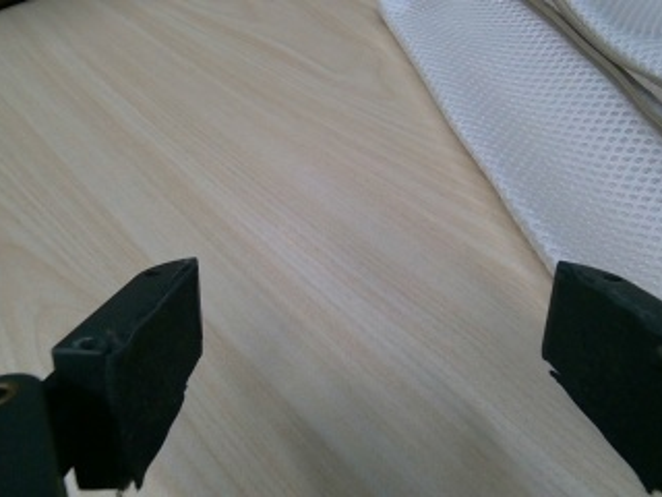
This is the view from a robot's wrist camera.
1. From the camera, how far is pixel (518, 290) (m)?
about 0.144 m
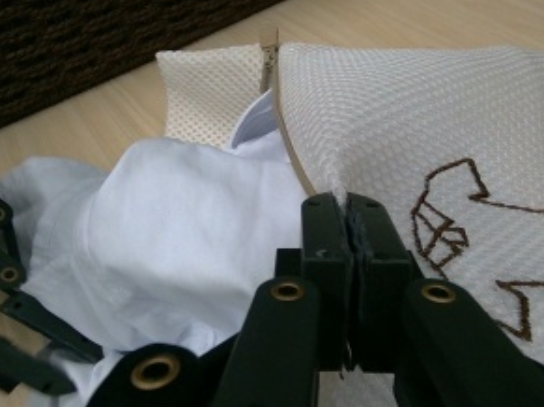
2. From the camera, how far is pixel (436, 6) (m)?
about 0.320 m
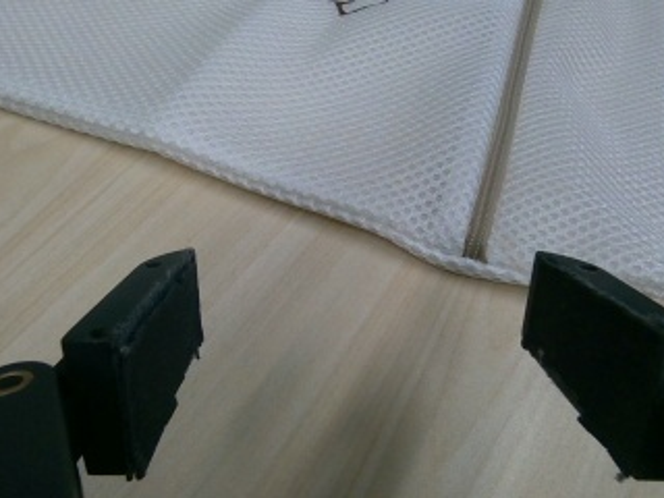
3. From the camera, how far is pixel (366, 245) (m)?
about 0.157 m
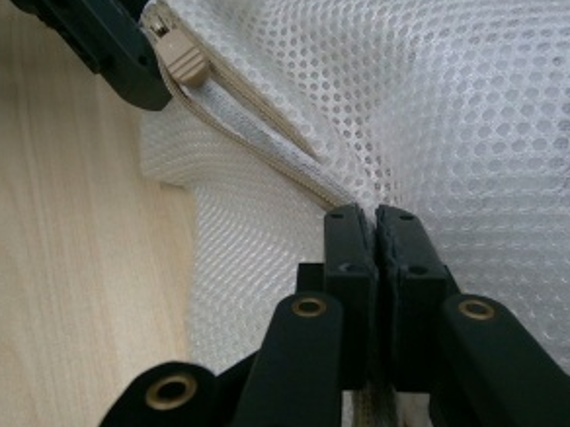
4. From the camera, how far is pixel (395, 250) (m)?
about 0.079 m
